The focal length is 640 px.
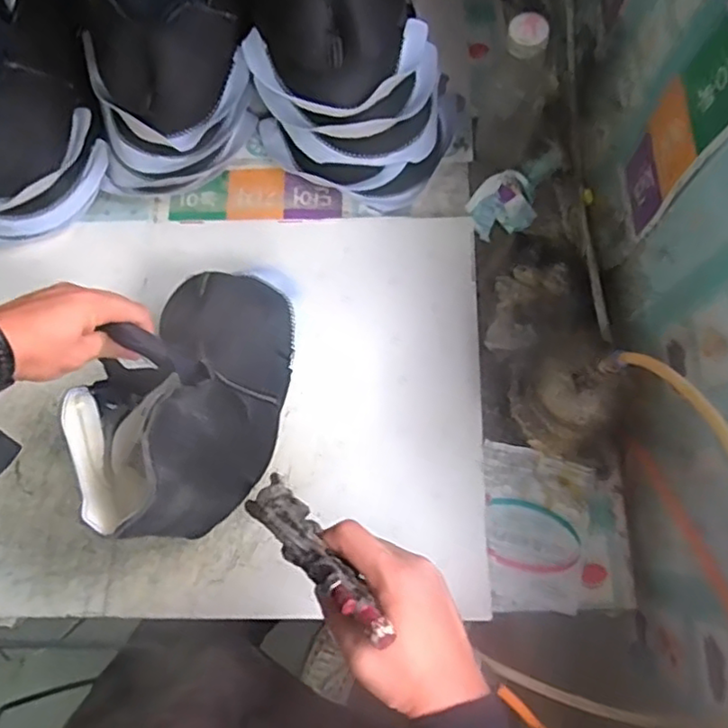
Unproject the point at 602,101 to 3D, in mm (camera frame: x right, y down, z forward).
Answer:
(288, -317, 778)

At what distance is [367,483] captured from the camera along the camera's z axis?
711 mm

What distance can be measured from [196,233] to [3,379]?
393 mm

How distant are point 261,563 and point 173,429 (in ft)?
0.661

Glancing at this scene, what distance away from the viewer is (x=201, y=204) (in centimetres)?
82.1

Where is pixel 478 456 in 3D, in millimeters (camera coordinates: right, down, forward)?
(127, 102, 712)

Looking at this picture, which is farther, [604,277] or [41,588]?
[604,277]

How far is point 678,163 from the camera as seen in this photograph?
59.1 cm

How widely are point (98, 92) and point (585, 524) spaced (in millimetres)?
748

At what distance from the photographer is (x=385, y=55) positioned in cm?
69.3

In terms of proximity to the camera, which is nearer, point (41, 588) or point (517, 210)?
point (41, 588)

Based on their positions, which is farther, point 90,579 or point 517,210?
point 517,210

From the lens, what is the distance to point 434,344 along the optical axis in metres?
0.746

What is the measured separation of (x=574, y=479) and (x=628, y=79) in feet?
1.464

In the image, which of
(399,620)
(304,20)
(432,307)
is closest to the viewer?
(399,620)

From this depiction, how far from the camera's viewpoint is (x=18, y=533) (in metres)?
0.701

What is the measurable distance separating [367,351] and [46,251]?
0.431 meters

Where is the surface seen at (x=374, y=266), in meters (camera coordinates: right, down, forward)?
(0.012, -0.117, 0.770)

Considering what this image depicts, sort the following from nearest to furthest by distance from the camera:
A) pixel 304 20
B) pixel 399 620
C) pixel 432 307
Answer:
pixel 399 620 < pixel 304 20 < pixel 432 307

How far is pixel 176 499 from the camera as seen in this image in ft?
1.888

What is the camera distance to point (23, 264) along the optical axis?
2.694ft

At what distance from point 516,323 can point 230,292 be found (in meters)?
0.335

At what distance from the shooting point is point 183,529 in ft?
1.999
